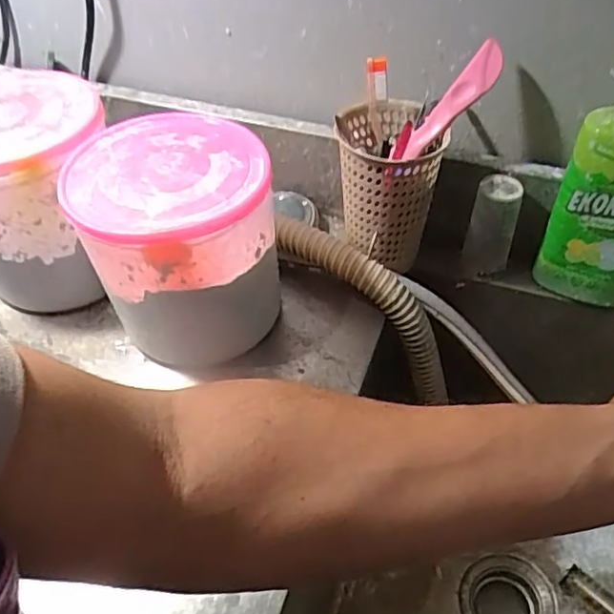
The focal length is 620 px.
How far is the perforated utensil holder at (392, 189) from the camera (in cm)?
59.7
